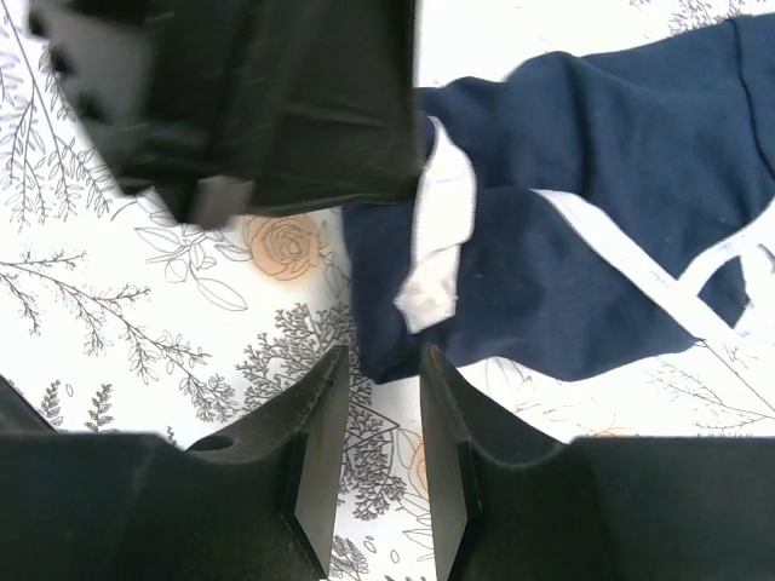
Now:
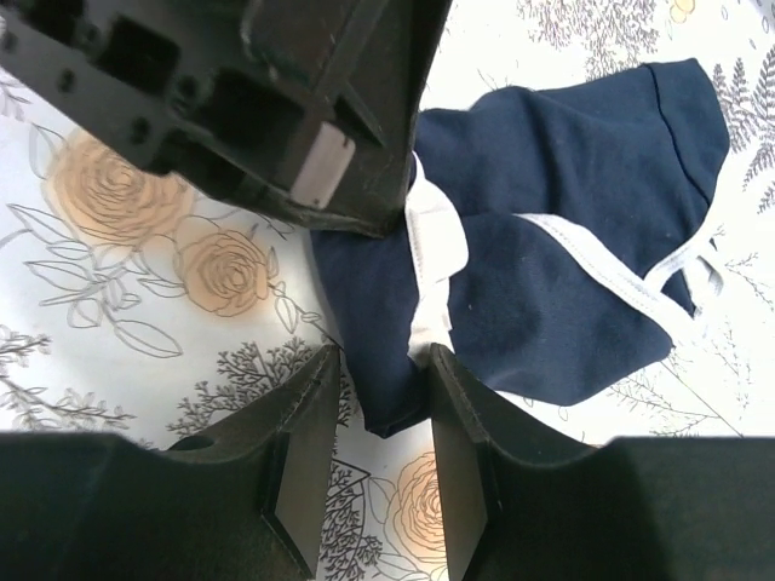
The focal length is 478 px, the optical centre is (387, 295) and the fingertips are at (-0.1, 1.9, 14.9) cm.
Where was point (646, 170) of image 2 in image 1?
[702, 146]
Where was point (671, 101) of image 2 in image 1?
[756, 62]
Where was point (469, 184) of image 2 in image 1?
[494, 156]
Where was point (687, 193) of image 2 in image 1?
[753, 173]
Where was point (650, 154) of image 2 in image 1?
[711, 128]
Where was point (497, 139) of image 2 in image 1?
[525, 112]
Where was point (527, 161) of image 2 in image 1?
[559, 135]
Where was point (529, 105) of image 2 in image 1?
[571, 74]
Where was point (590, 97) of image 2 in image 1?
[649, 61]
